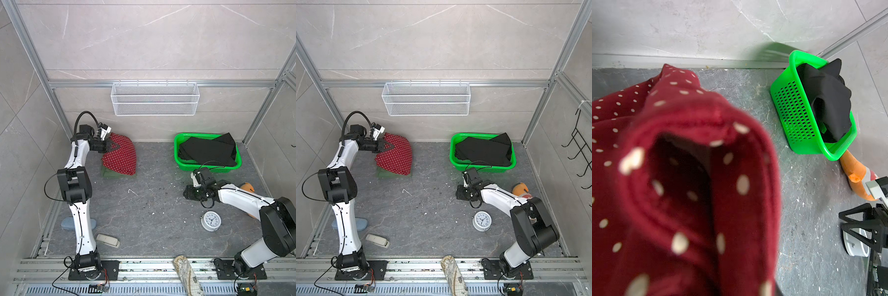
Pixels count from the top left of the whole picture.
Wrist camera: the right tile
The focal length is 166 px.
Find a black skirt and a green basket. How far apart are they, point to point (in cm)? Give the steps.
Black skirt: at (829, 103), depth ≈ 38.9 cm
Green basket: at (790, 110), depth ≈ 40.5 cm
Offset across the image ≈ 8.7 cm
Depth offset = 40.5 − 38.9 = 1.6 cm
Straight-line distance = √(offset across the image² + depth offset²) = √(8.7² + 1.6²) = 8.8 cm
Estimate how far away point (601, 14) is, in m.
0.170
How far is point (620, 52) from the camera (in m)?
0.220
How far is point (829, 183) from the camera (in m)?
0.544
